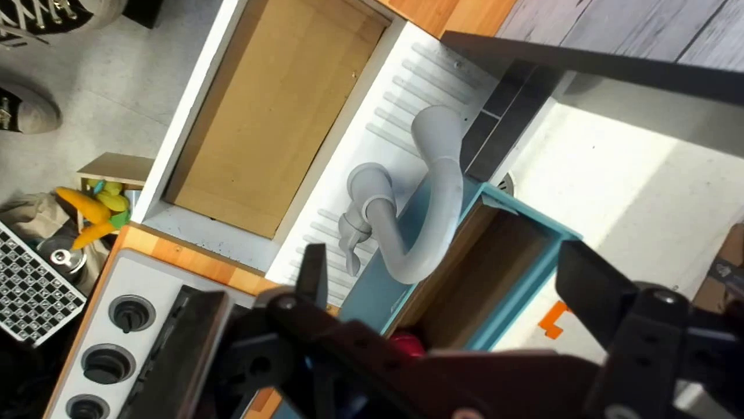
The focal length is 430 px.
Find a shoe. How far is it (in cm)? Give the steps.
Position in the image: (37, 114)
Edges: (31, 89), (31, 134)
Size in pixels = 134 - 89 = 45 px
True size ≈ 9.2 cm
Distance = focal length · true size / size in pixels = 430 · 9.2 / 45 = 87.9 cm
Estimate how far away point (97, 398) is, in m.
0.520
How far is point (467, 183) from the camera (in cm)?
33.0
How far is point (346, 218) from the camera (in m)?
0.436
